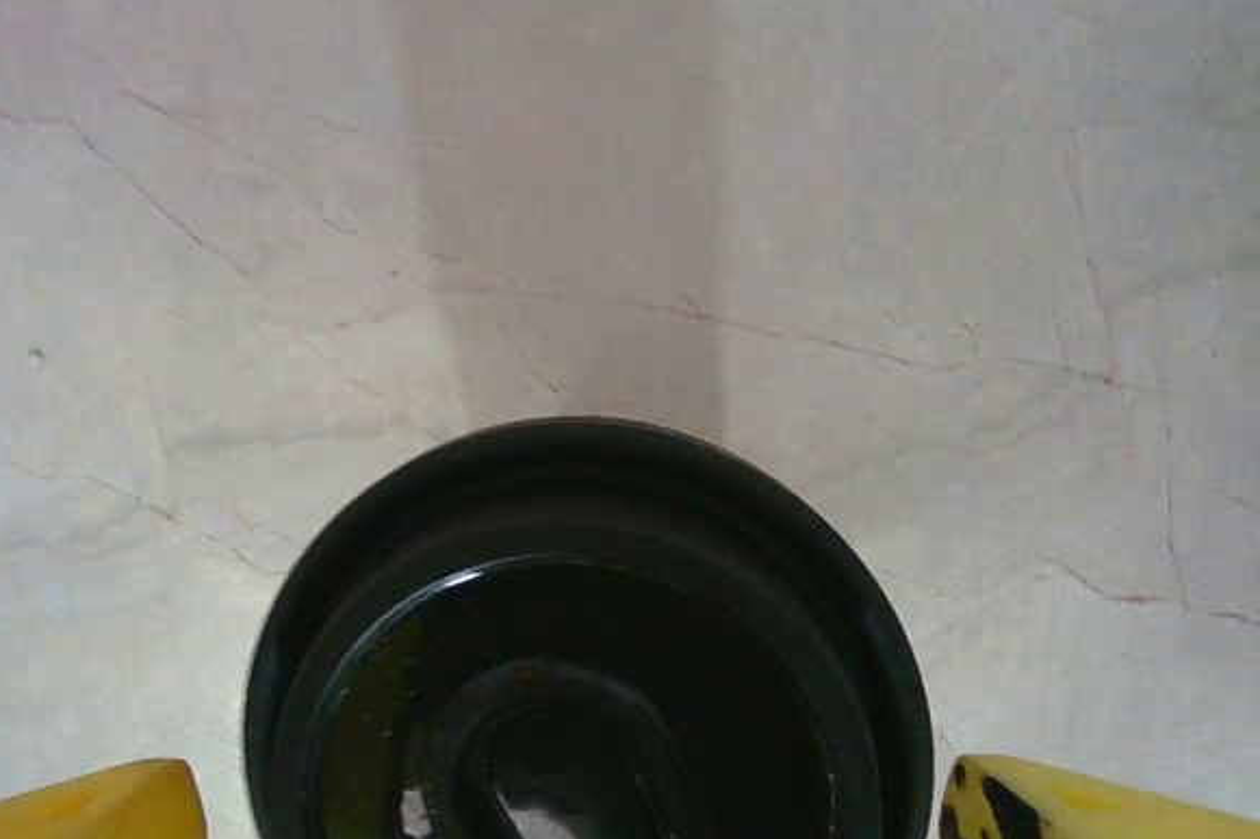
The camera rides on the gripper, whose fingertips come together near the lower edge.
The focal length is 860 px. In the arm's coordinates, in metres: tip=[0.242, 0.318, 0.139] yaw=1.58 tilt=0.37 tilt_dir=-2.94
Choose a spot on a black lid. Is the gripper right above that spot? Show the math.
Black lid: pixel (588, 718)
Spot straight below the gripper: (573, 779)
Offset right in the image ≈ 0.001 m
Offset up in the image ≈ 0.008 m
Image right, in the arm's axes = (cos(yaw), sin(yaw)) = (cos(1.58), sin(1.58)) = (-0.009, 1.000)
Image up, in the arm's axes = (-sin(yaw), cos(yaw)) = (-1.000, -0.009)
Move = offset right · image right + offset up · image up = 0.001 · (-0.009, 1.000) + 0.008 · (-1.000, -0.009) = (-0.008, 0.001) m
Goal = tip + move = (0.242, 0.318) + (-0.008, 0.001) = (0.234, 0.319) m
Length of the move = √((-0.008)² + 0.001²) = 0.008 m
Lined up (within 0.02 m)? 0.008 < 0.02, so yes
